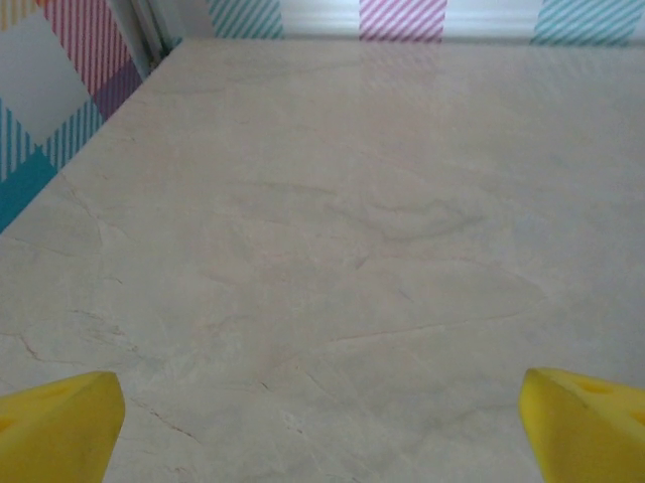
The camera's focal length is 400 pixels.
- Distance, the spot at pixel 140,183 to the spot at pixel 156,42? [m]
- 0.266 meters.
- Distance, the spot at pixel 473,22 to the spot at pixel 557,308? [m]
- 0.319 meters.
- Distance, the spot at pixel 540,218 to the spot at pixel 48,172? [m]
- 0.427 meters.
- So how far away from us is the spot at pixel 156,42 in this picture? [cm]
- 47.1 centimeters.
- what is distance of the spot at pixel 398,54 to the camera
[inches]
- 15.3 inches.
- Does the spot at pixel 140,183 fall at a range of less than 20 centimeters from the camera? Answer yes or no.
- No.
